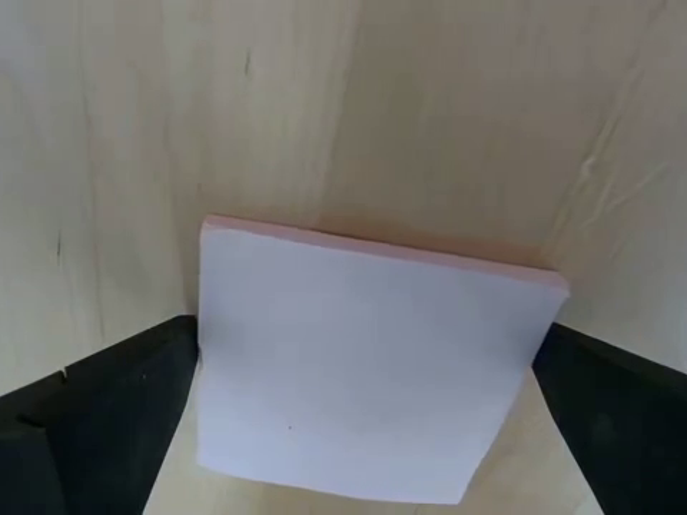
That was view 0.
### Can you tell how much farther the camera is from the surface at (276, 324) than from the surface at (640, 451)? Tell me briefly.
Close to 2.5 cm.

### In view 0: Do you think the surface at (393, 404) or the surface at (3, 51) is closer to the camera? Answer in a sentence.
The surface at (3, 51) is closer.

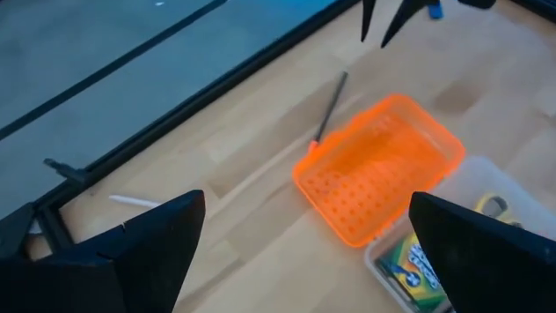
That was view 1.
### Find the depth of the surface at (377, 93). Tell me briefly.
Roughly 47.2 cm.

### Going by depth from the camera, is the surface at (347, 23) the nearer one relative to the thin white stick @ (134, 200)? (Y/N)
N

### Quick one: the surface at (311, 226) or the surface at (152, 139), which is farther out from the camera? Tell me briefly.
the surface at (152, 139)

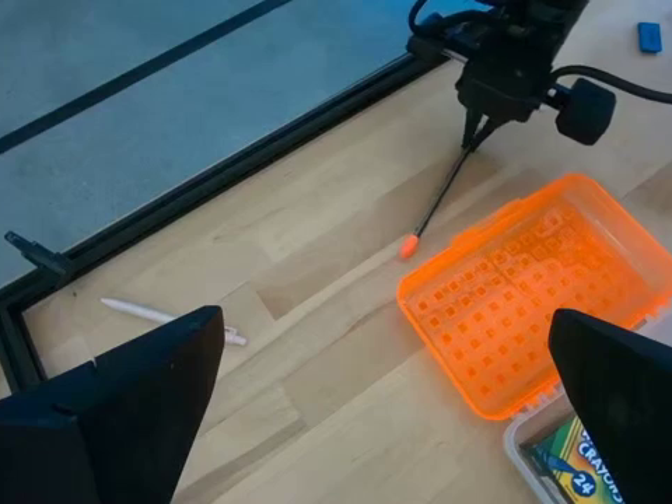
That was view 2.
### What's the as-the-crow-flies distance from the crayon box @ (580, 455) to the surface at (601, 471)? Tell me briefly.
Looks like 1.6 cm.

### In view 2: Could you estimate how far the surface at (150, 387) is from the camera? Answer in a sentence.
It's roughly 7.8 cm from the lens.

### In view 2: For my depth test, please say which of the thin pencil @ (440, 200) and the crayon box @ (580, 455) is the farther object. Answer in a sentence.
The thin pencil is the farther one.

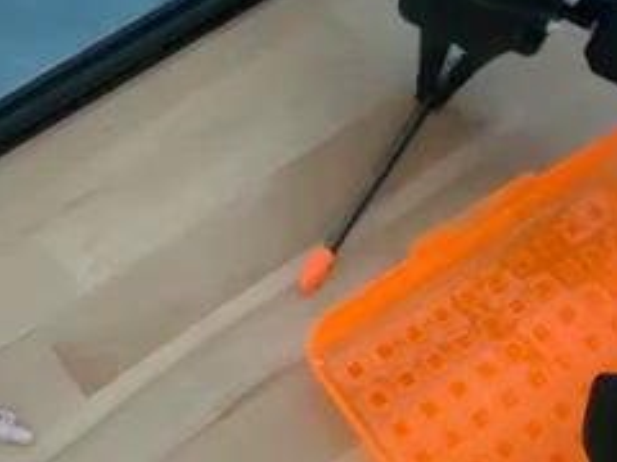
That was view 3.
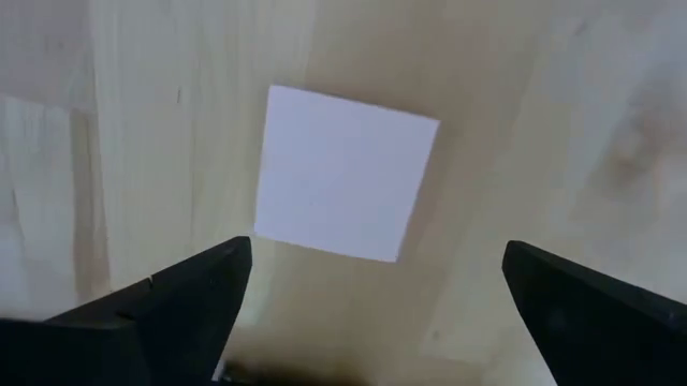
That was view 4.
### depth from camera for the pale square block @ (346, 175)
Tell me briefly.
Looks like 17.1 cm.

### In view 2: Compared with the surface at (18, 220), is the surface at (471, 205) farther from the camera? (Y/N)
N

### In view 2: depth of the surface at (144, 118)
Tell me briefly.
Maybe 156.7 cm.

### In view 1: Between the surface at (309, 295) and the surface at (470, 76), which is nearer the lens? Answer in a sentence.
I'd say the surface at (309, 295).

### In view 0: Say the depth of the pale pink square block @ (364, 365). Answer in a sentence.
It's about 10.5 cm away.

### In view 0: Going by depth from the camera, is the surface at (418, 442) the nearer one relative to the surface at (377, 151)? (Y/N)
N

